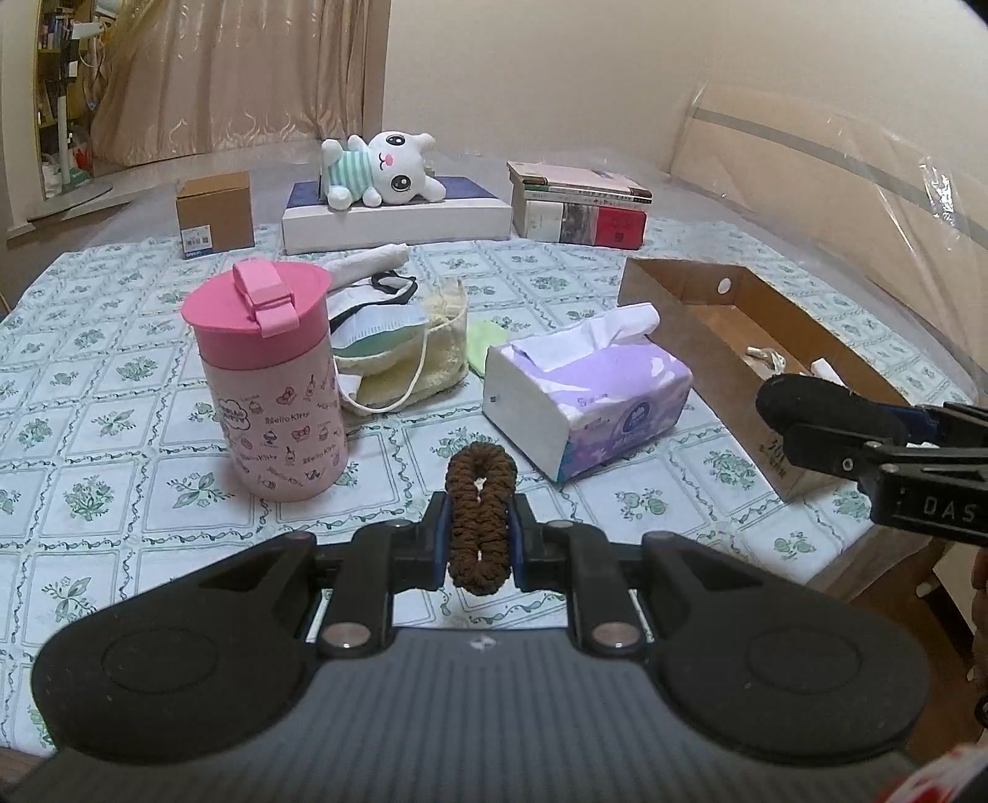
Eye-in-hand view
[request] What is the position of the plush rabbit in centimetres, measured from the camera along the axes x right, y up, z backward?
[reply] (-14.0, 32.3, -60.9)
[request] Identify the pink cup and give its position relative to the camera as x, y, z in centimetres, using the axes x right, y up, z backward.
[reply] (-10.9, 3.5, -20.5)
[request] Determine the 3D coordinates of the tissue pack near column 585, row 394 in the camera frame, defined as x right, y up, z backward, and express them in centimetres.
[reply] (6.6, -0.2, -29.1)
